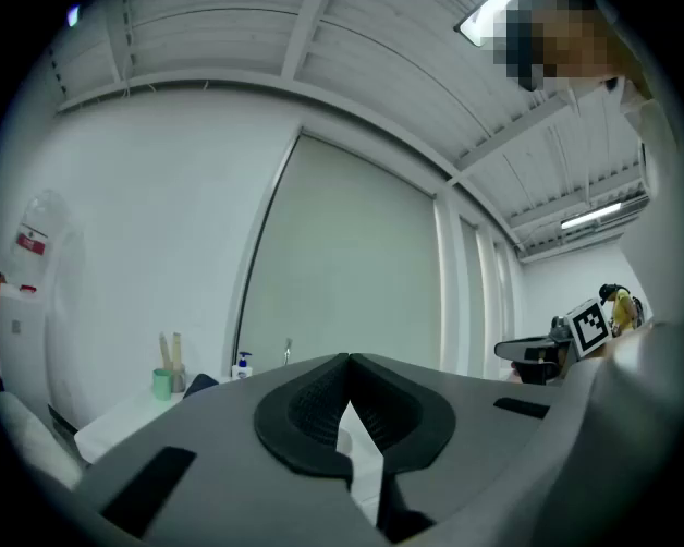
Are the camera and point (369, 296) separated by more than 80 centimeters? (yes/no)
Yes.
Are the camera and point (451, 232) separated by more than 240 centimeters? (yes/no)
No.
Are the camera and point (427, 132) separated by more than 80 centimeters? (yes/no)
Yes.
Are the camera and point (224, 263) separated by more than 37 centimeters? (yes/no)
Yes.
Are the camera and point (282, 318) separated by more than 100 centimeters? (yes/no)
No.
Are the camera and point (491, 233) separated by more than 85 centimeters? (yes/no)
Yes.
